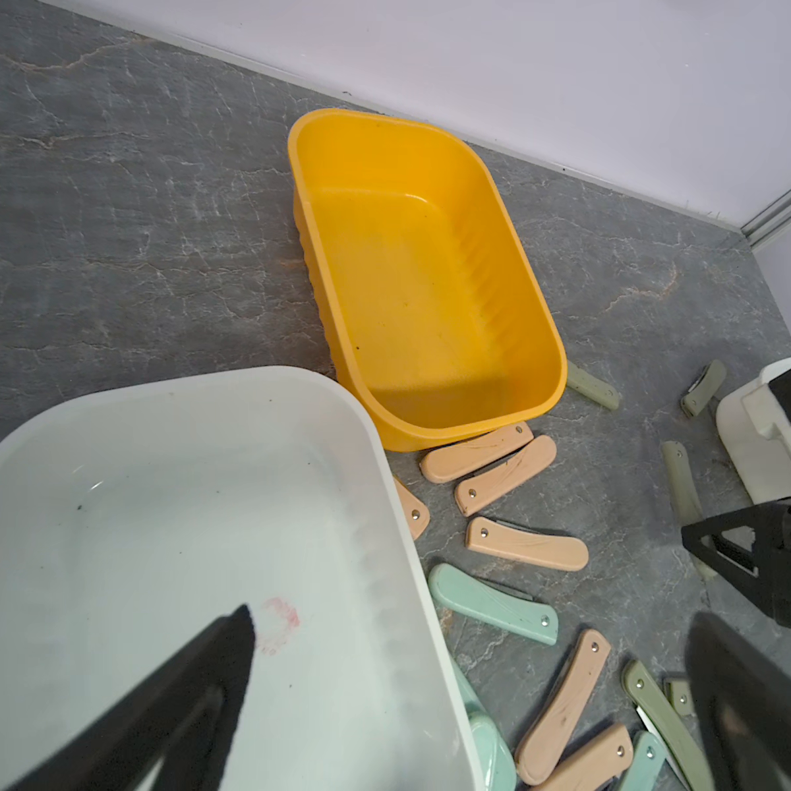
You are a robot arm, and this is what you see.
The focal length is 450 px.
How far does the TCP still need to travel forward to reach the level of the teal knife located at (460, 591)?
Approx. 13.8 centimetres.
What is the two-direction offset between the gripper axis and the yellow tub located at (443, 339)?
Left: 0.9 centimetres; down: 4.2 centimetres.
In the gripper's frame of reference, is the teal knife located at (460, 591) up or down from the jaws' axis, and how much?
Down: 15.0 centimetres.
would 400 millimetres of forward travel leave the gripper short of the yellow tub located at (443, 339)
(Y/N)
N.
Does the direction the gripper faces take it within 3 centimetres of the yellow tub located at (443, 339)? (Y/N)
N.
